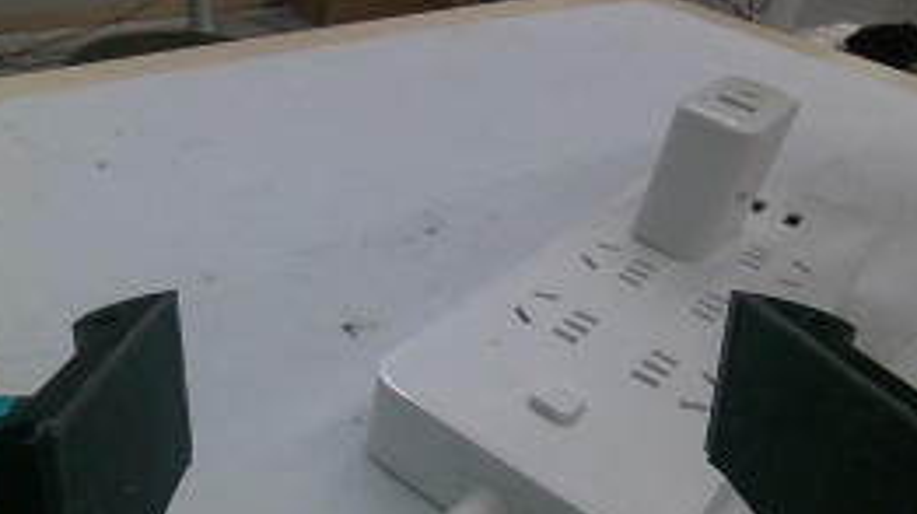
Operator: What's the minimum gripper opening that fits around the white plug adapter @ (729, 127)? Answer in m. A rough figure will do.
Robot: The white plug adapter @ (729, 127) measures 0.03 m across.
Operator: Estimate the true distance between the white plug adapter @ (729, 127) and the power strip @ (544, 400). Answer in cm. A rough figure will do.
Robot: The Euclidean distance from the white plug adapter @ (729, 127) to the power strip @ (544, 400) measures 11 cm.
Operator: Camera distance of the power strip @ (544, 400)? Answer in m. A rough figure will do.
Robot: The range from the camera to the power strip @ (544, 400) is 0.19 m.
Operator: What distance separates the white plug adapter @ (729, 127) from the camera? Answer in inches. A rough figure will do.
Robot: Seen from the camera, the white plug adapter @ (729, 127) lies at a depth of 9 in.
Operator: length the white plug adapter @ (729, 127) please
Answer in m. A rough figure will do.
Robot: The length of the white plug adapter @ (729, 127) is about 0.06 m.
